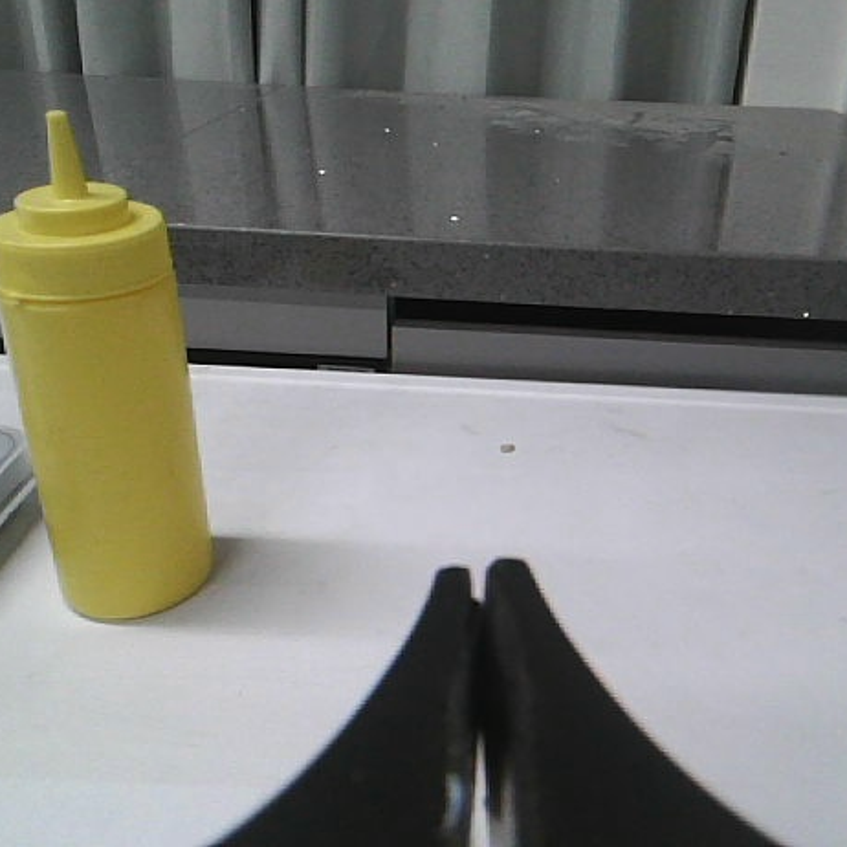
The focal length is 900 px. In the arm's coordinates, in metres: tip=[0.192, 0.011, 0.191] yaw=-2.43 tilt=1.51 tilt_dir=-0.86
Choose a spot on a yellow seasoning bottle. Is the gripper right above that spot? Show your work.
Yellow seasoning bottle: pixel (98, 407)
Where the gripper would land: below the image
Offset right in the image ≈ -0.141 m
Offset up in the image ≈ 0.201 m
Image right, in the arm's axes = (cos(yaw), sin(yaw)) = (cos(-2.43), sin(-2.43)) = (-0.757, -0.653)
Image up, in the arm's axes = (-sin(yaw), cos(yaw)) = (0.653, -0.757)
Move = offset right * image right + offset up * image up = -0.141 * (-0.757, -0.653) + 0.201 * (0.653, -0.757) = (0.238, -0.060) m
Goal = tip + move = (0.192, 0.011) + (0.238, -0.060) = (0.430, -0.049) m
Length of the move = sqrt(0.238^2 + (-0.060)^2) = 0.245 m
Lined up (within 0.02 m)? 0.245 >= 0.02, so no
